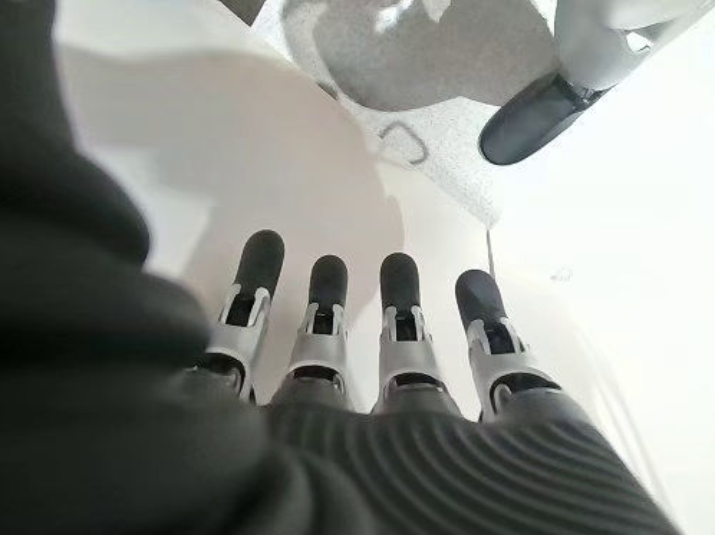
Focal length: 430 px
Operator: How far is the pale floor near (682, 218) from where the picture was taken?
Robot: I'd say 50.6 cm.
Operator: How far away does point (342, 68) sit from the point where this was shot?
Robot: Roughly 53.4 cm from the viewpoint.
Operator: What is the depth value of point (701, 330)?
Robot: Roughly 53.1 cm.
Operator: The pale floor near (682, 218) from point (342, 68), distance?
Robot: Around 42.9 cm, point to point.
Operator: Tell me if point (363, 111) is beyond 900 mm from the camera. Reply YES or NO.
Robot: NO
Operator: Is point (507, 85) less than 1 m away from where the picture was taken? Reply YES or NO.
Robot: YES
